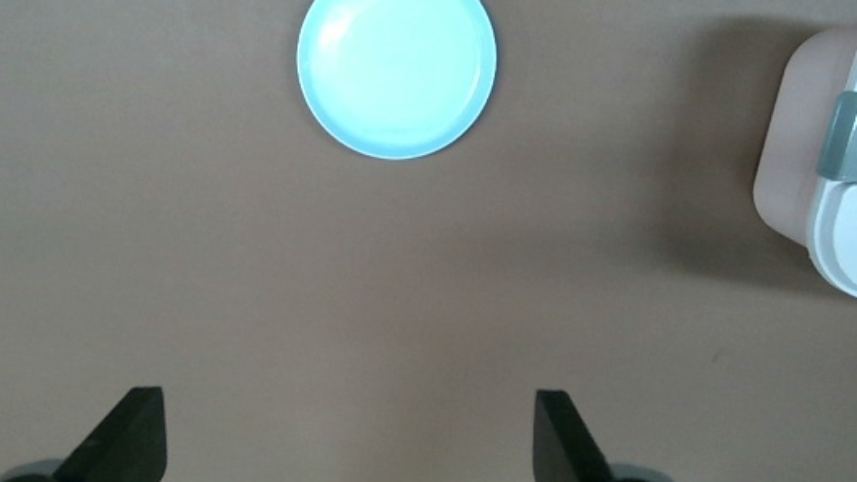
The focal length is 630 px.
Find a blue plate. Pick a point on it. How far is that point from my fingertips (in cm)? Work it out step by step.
Where the fingertips would meet: pixel (349, 425), depth ≈ 16.4 cm
Blue plate: pixel (395, 47), depth ≈ 59.2 cm
Ahead = object depth - fingertip depth = 59.2 - 16.4 = 42.8 cm
Right of the fingertips ≈ 1.7 cm
Down from the fingertips ≈ -19.5 cm
Total distance = √(ahead² + right² + down²) = √(42.8² + 1.7² + (-19.5)²) = 47.1 cm
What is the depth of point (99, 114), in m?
0.618
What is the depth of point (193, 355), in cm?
66.2
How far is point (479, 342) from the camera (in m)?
0.649
